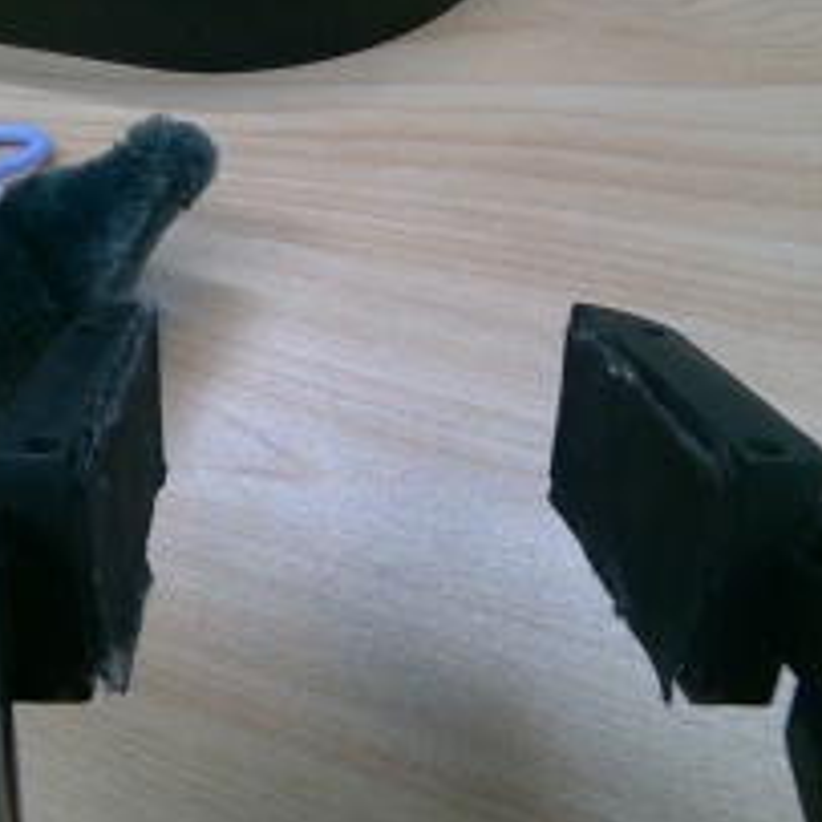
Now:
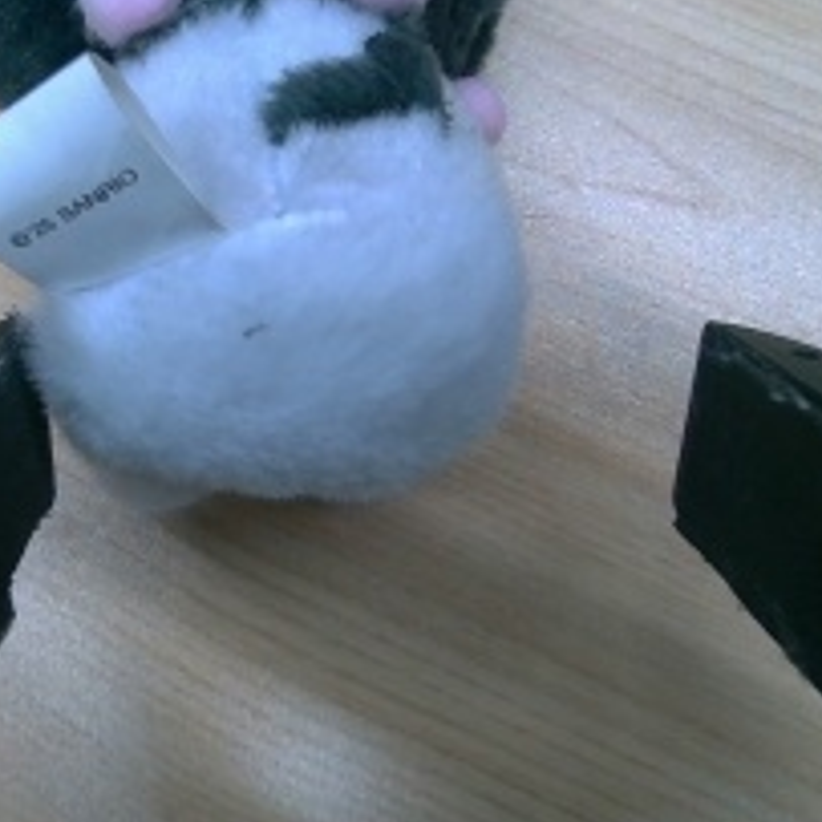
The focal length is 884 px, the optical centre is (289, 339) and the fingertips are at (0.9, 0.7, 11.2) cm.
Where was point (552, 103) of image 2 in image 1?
[179, 409]
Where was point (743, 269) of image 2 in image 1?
[331, 523]
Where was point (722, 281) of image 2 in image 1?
[314, 534]
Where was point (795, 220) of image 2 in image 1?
[373, 480]
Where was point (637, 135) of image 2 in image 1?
[246, 427]
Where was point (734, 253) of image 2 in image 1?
[324, 511]
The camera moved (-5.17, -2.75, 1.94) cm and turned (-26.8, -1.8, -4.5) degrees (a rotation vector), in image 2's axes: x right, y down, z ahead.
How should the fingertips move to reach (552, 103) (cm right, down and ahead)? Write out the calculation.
In image 1: (179, 409)
Lens distortion: small
Corrected for the turn = (179, 409) rotated by (26.8, 1.8, 4.5) degrees = (212, -31)
Shift in x = 212 − 552 = -340 px
Pixels from centre = 212 − 289 = -77 px
Depth = (focal length × move right − pixels from centre × move ahead) / shift = (884 × (-5.17) − (-77) × 1.94) / (-340) = (-4570.28 − (-149.38)) / (-340) = -4420.9 / (-340) = 13.0 cm
Right of the camera = (x − centre x) × depth / focal length = (552 − 289) × 13.0 / 884 = 3.9 cm
Down from the camera = (y − centre y) × depth / focal length = (103 − 339) × 13.0 / 884 = -3.5 cm
From the fingertips = (right, down, depth) − fingertips = (3.9, -3.5, 13.0) − (0.9, 0.7, 11.2) = (3.0, -4.2, 1.8) cm
Is that point where the fingertips would close? no
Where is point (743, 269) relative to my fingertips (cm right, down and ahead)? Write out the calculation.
In image 1: (331, 523)
Lens distortion: small
Corrected for the turn = (331, 523) rotated by (26.8, 1.8, 4.5) degrees = (362, 106)
Shift in x = 362 − 743 = -381 px
Pixels from centre = 362 − 289 = 73 px
Depth = (focal length × move right − pixels from centre × move ahead) / shift = (884 × (-5.17) − 73 × 1.94) / (-381) = (-4570.28 − 141.62) / (-381) = -4711.9 / (-381) = 12.4 cm
Right of the camera = (x − centre x) × depth / focal length = (743 − 289) × 12.4 / 884 = 6.4 cm
Down from the camera = (y − centre y) × depth / focal length = (269 − 339) × 12.4 / 884 = -1.0 cm
From the fingertips = (right, down, depth) − fingertips = (6.4, -1.0, 12.4) − (0.9, 0.7, 11.2) = (5.5, -1.7, 1.2) cm
Is that point where the fingertips would close? no
